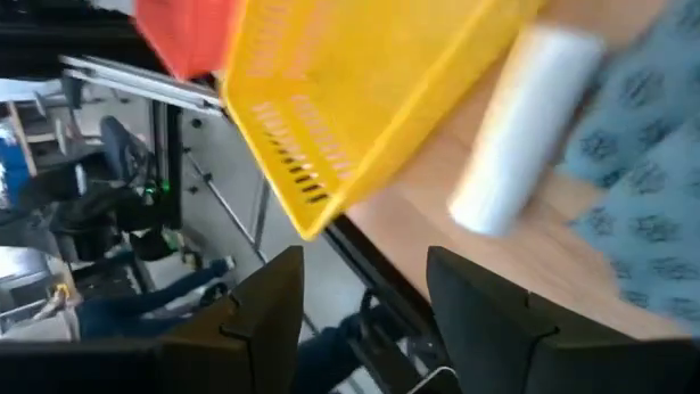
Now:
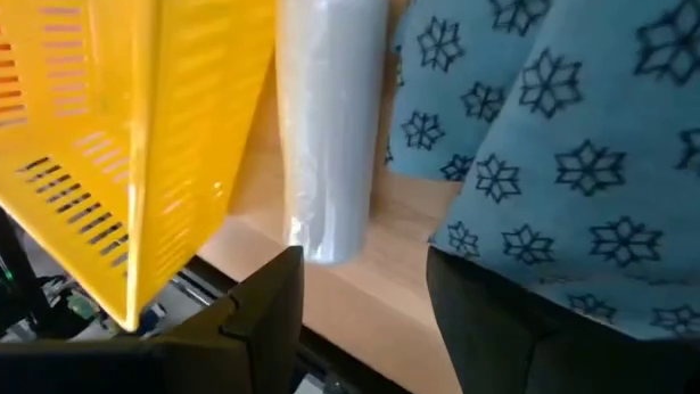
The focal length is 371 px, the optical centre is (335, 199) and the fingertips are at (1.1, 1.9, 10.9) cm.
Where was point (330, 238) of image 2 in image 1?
[490, 212]
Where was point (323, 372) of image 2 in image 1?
[419, 333]
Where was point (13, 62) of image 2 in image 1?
[282, 22]
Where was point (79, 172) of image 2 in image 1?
[289, 120]
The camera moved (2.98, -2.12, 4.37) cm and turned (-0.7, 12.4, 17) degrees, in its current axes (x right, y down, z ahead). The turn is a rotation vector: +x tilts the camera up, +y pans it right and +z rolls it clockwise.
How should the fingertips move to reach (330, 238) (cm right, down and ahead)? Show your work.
Same point in image 1: (490, 212)
Lens distortion: small
Without the rotation = (490, 212) rotated by (0.7, -12.4, -17) degrees = (400, 175)
Shift in x = 400 - 330 = 70 px
Pixels from centre = 400 - 335 = 65 px
Depth = (focal length * move right - pixels from centre * move ahead) / shift = (371 * 2.98 - 65 * 4.37) / 70 = (1105.58 - 284.05) / 70 = 821.53 / 70 = 11.7 cm
Right of the camera = (x - centre x) * depth / focal length = (330 - 335) * 11.7 / 371 = -0.2 cm
Down from the camera = (y - centre y) * depth / focal length = (238 - 199) * 11.7 / 371 = 1.2 cm
Offset = (right, down, depth) - fingertips = (-0.2, 1.2, 11.7) - (1.1, 1.9, 10.9) = (-1.3, -0.7, 0.8) cm
Between the fingers? maybe
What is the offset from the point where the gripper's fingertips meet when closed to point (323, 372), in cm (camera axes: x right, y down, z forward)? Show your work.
Same point in image 1: (419, 333)
Lens distortion: small
Without the rotation = (419, 333) rotated by (0.7, -12.4, -17) degrees = (371, 306)
Shift in y = 306 - 372 = -66 px
Pixels from centre = 306 - 199 = 107 px
Depth = (focal length * move down - pixels from centre * move ahead) / shift = (371 * (-2.12) - 107 * 4.37) / (-66) = (-786.52 - 467.59) / (-66) = -1254.11 / (-66) = 19.0 cm
Right of the camera = (x - centre x) * depth / focal length = (323 - 335) * 19.0 / 371 = -0.6 cm
Down from the camera = (y - centre y) * depth / focal length = (372 - 199) * 19.0 / 371 = 8.9 cm
Offset = (right, down, depth) - fingertips = (-0.6, 8.9, 19.0) - (1.1, 1.9, 10.9) = (-1.7, 7.0, 8.1) cm
Between the fingers? no
